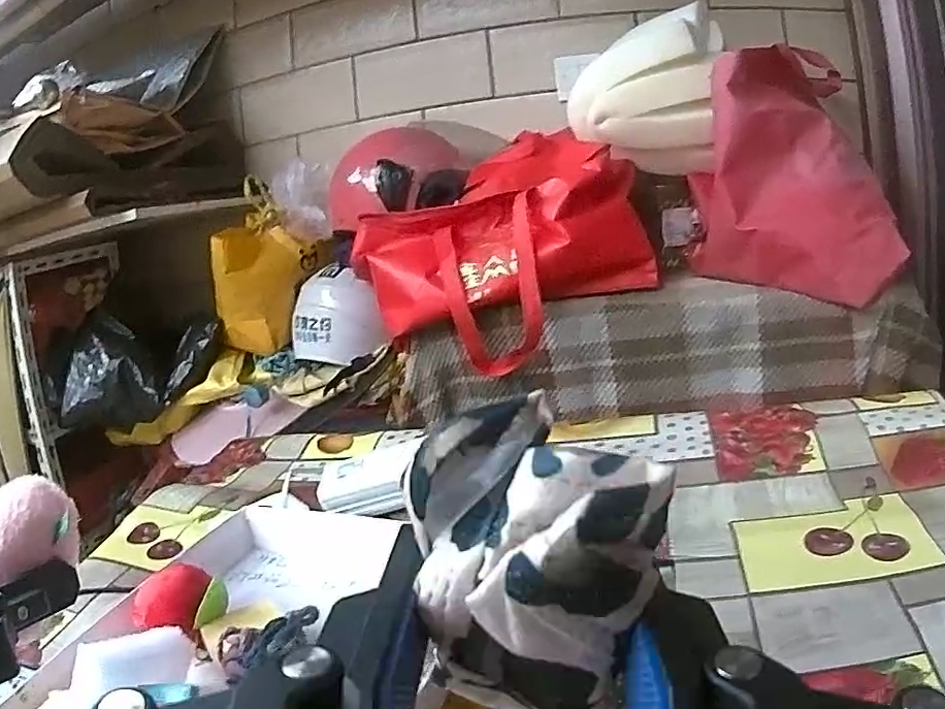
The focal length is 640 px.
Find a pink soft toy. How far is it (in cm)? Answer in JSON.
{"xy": [25, 525], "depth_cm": 18.4}
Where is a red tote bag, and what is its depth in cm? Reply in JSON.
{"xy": [547, 222], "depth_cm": 78.6}
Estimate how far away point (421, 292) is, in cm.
83.7
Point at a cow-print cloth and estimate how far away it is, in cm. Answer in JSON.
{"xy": [541, 539], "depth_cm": 9.2}
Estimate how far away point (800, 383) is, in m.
0.749
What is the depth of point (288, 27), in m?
1.104
